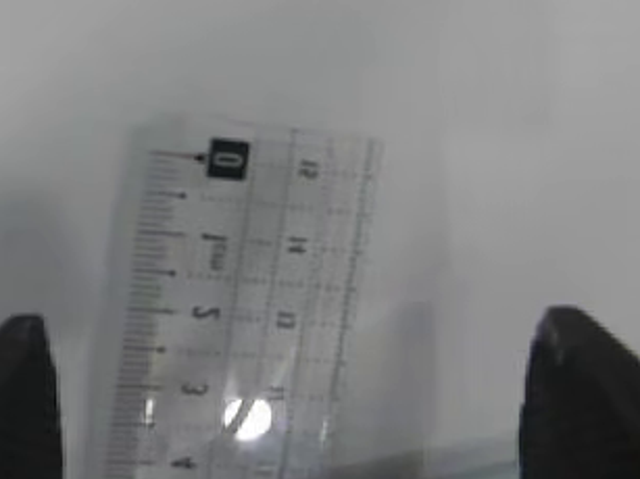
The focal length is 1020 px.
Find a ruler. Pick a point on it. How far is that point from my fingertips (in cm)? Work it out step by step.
Where the fingertips would meet: pixel (287, 341), depth ≈ 12.1 cm
Ruler: pixel (244, 223), depth ≈ 14.0 cm
Ahead = object depth − fingertip depth = 14.0 − 12.1 = 1.9 cm
Right of the fingertips ≈ -0.6 cm
Down from the fingertips ≈ -1.2 cm
Distance = √(ahead² + right² + down²) = √(1.9² + (-0.6)² + (-1.2)²) = 2.3 cm
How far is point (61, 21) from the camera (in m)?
0.14
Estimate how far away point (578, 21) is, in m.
0.15
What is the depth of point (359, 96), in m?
0.14
